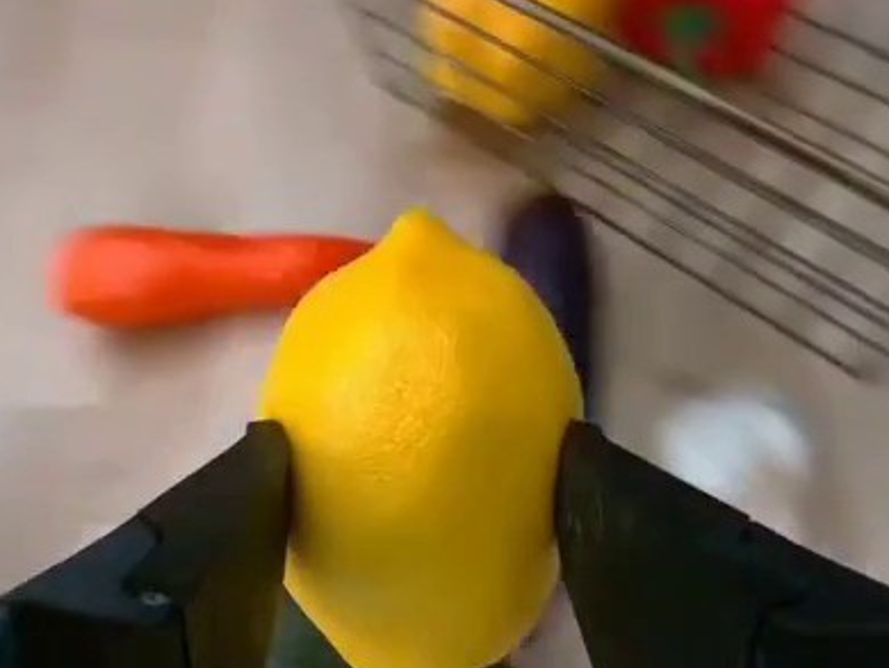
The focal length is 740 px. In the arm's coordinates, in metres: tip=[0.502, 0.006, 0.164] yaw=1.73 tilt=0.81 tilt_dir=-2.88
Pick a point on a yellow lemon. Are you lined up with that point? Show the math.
Yellow lemon: pixel (422, 443)
Going straight down, the gripper lands at: (430, 452)
Gap right in the image ≈ 0.000 m
Gap up in the image ≈ -0.002 m
Image right, in the arm's axes = (cos(yaw), sin(yaw)) = (cos(1.73), sin(1.73)) = (-0.159, 0.987)
Image up, in the arm's axes = (-sin(yaw), cos(yaw)) = (-0.987, -0.159)
Move = gap right × image right + gap up × image up = 0.000 × (-0.159, 0.987) + (-0.002) × (-0.987, -0.159) = (0.002, 0.000) m
Target = tip + move = (0.502, 0.006) + (0.002, 0.000) = (0.504, 0.006) m
Distance to move = √(0.002² + 0.000²) = 0.002 m
Lined up (within 0.02 m)? 0.002 < 0.02, so yes
